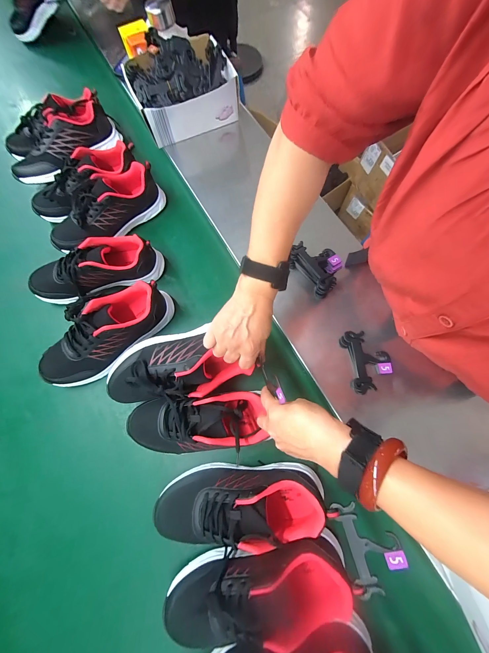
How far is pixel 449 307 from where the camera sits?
20.5 centimetres

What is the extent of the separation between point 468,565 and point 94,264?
57.0 cm

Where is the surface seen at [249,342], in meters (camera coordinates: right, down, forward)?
(0.007, 0.021, 0.323)

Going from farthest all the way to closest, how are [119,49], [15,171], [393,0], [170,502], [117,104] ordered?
[119,49], [117,104], [15,171], [170,502], [393,0]

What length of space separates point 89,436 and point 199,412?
0.820ft

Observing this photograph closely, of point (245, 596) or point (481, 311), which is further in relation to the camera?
point (245, 596)

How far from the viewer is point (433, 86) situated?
0.168 meters

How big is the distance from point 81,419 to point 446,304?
1.893 feet

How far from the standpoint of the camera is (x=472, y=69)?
6.02 inches

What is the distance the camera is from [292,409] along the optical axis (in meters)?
0.287

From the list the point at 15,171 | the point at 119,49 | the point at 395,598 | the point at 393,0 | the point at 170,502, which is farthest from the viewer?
the point at 119,49

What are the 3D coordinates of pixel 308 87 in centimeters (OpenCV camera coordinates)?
(5.7, -21.2, 21.3)

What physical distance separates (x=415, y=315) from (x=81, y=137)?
76.3 cm

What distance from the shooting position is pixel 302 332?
577 millimetres

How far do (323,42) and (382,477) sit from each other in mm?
383

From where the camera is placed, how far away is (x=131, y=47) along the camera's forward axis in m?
0.585

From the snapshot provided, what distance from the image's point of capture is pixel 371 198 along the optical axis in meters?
1.057

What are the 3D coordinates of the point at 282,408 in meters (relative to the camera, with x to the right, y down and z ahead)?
(0.047, 0.100, 0.296)

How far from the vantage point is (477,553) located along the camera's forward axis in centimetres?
16.1

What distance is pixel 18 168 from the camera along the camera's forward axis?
54.2 cm

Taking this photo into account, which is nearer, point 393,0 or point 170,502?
point 393,0

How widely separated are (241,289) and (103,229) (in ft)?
1.275

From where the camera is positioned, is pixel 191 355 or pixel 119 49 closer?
pixel 191 355
